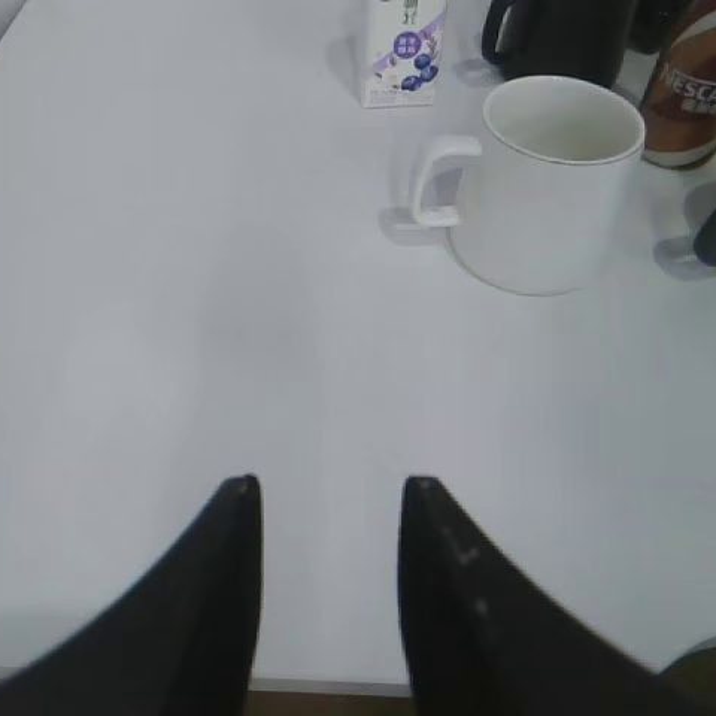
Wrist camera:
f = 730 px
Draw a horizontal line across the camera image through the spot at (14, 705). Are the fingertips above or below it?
Above
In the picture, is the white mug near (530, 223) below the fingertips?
No
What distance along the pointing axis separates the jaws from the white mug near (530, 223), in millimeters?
About 271 millimeters
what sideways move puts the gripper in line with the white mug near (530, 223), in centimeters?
10.7 centimeters to the right
